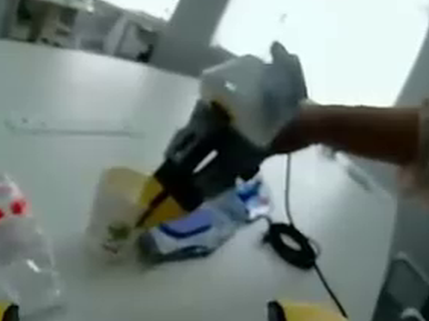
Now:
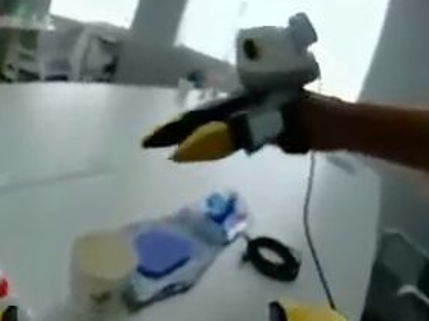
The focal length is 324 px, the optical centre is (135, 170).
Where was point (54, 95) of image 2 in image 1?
[90, 61]
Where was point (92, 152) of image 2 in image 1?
[123, 117]
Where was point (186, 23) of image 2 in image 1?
[225, 25]
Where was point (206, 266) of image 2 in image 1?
[226, 238]
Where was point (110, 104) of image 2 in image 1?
[145, 77]
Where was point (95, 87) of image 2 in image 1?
[131, 63]
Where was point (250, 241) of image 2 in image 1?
[272, 224]
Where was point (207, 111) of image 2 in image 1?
moved
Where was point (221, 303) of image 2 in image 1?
[239, 275]
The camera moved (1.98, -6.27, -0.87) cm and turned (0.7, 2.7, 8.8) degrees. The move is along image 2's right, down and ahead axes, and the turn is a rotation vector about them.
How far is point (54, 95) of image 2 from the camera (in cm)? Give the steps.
In image 1: (90, 61)
Lens distortion: too large to triangulate
Depth ≈ 103.4 cm
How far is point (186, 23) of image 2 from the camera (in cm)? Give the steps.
In image 1: (225, 25)
Lens distortion: too large to triangulate
Depth ≈ 282.6 cm
